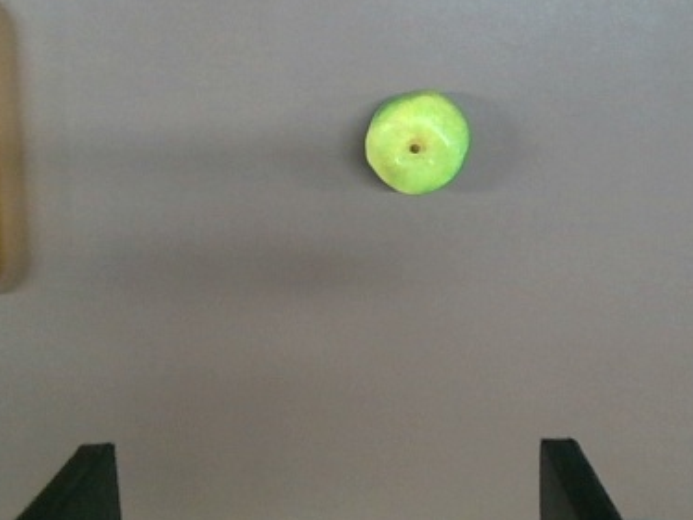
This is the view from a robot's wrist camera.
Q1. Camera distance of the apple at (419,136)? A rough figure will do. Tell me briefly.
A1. 52 centimetres, roughly.

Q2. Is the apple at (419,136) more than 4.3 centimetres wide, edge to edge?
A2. Yes.

